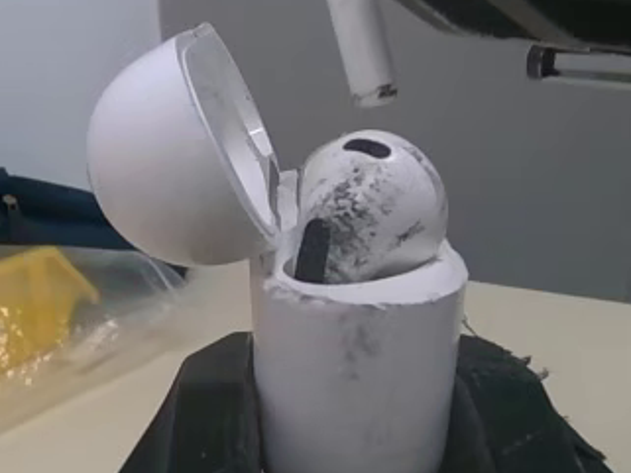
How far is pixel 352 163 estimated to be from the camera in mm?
73

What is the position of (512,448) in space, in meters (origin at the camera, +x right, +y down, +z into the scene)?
(0.017, 0.018, 0.067)

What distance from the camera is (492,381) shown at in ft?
0.25

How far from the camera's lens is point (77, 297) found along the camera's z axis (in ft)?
1.76

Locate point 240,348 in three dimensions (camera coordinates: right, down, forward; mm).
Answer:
(-8, 12, 81)

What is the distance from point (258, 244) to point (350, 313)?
0.038ft

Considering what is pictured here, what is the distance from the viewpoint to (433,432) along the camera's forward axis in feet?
0.24

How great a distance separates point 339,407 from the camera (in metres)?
0.07

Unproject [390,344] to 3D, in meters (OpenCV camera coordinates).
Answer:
(0.007, 0.010, 0.068)

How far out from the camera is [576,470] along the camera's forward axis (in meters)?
0.07

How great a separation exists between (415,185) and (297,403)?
0.075 feet

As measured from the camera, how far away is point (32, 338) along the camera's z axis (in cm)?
49.3

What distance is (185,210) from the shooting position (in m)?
0.07

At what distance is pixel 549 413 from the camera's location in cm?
7.2

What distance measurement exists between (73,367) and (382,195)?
1.506 ft
